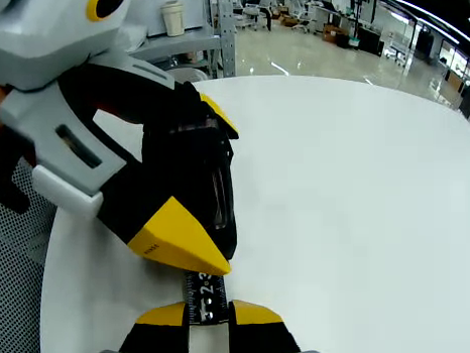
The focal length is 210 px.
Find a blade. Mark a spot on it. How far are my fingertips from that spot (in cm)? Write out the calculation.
Where the fingertips would meet: pixel (217, 299), depth ≈ 12.5 cm
Blade: pixel (206, 297), depth ≈ 11.5 cm
Ahead = object depth - fingertip depth = 11.5 - 12.5 = -1.0 cm
Right of the fingertips ≈ -0.7 cm
Down from the fingertips ≈ -0.7 cm
Straight-line distance = √(ahead² + right² + down²) = √((-1.0)² + (-0.7)² + (-0.7)²) = 1.4 cm
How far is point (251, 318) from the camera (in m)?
0.084
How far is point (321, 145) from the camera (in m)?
0.201
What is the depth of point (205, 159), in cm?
9.7
